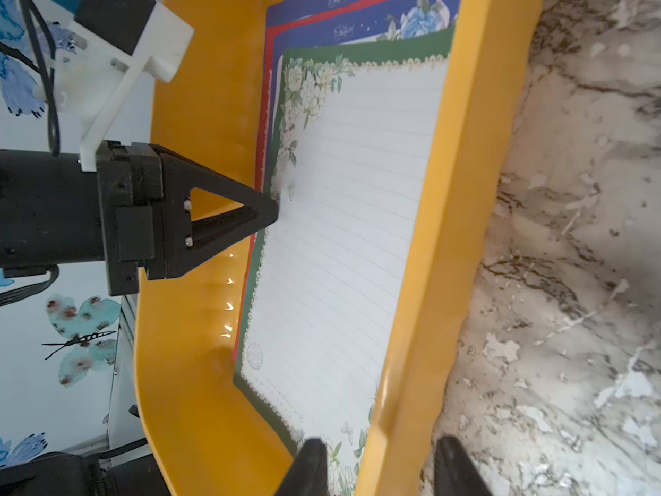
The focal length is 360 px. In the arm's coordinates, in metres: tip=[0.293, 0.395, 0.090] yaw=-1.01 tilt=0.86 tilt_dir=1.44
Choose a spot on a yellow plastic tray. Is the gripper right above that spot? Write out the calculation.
Yellow plastic tray: pixel (221, 453)
Where the gripper would land: (500, 388)
Offset right in the image ≈ -0.186 m
Offset up in the image ≈ -0.072 m
Image right, in the arm's axes = (cos(yaw), sin(yaw)) = (cos(-1.01), sin(-1.01)) = (0.532, -0.847)
Image up, in the arm's axes = (-sin(yaw), cos(yaw)) = (0.847, 0.532)
Move = offset right · image right + offset up · image up = -0.186 · (0.532, -0.847) + (-0.072) · (0.847, 0.532) = (-0.160, 0.119) m
Goal = tip + move = (0.293, 0.395) + (-0.160, 0.119) = (0.133, 0.514) m
Length of the move = √((-0.160)² + 0.119²) = 0.199 m
Lined up (within 0.02 m)? 0.199 ≥ 0.02, so no
